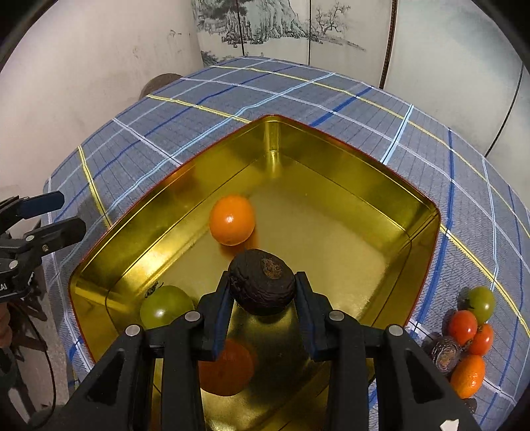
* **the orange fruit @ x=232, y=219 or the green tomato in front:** the green tomato
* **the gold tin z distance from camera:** 166 millimetres
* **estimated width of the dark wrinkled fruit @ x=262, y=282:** 34 millimetres
